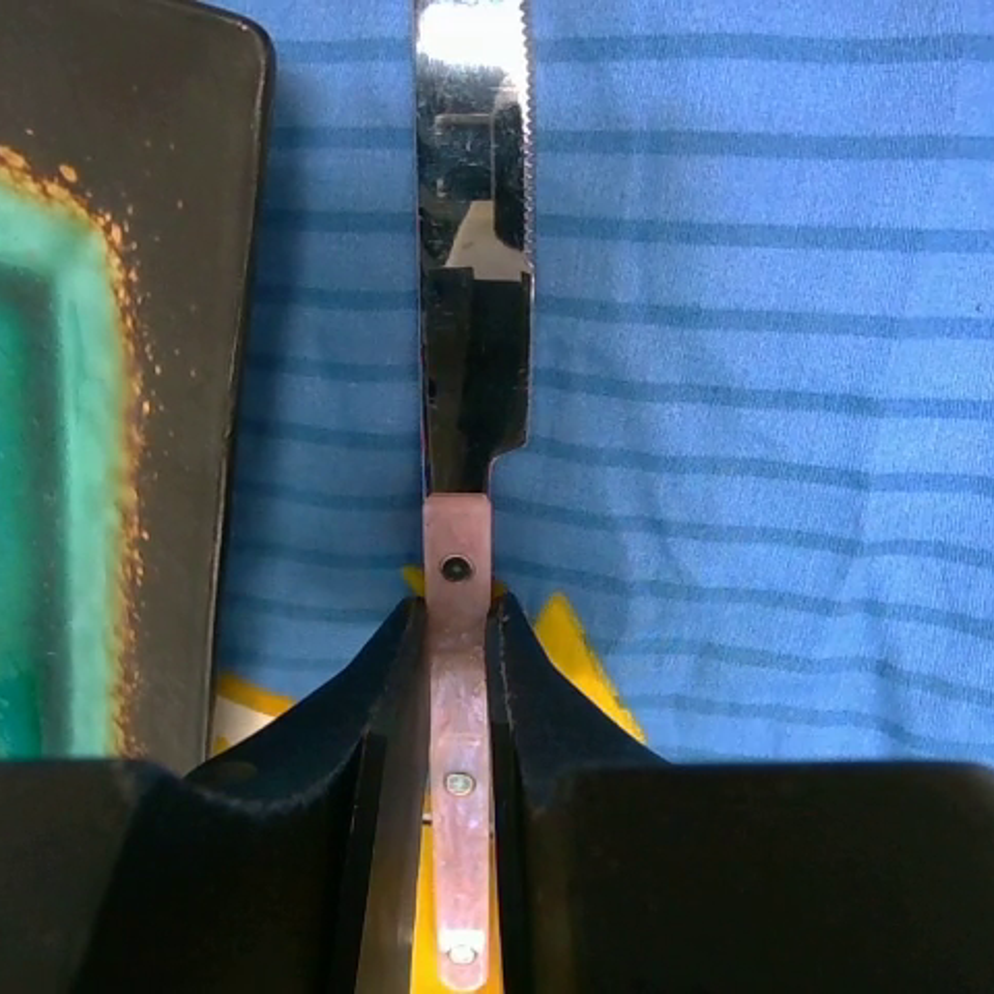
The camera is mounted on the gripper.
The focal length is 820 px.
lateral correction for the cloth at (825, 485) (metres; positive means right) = 0.057
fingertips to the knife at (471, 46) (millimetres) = 90
